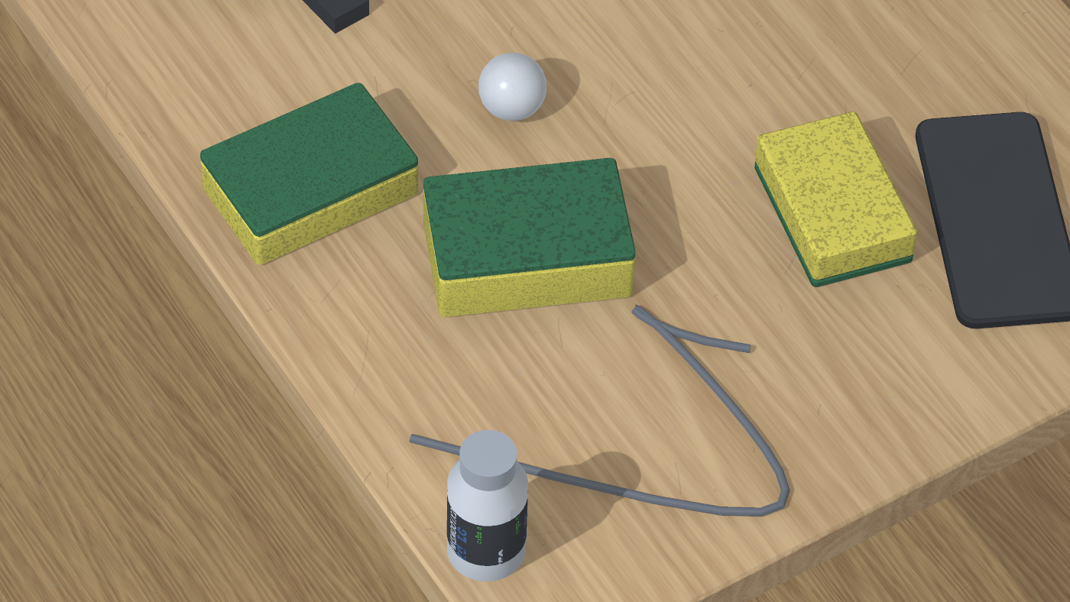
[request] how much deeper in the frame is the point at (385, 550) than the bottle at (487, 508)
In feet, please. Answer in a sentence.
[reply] From the camera, the point at (385, 550) is more distant than the bottle at (487, 508) by 3.4 ft.
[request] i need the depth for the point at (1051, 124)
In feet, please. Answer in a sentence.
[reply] Measured from the camera, the point at (1051, 124) is 7.6 ft away.
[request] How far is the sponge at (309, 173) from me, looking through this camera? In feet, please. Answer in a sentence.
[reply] Relative to the camera, the sponge at (309, 173) sits at a depth of 7.3 ft.
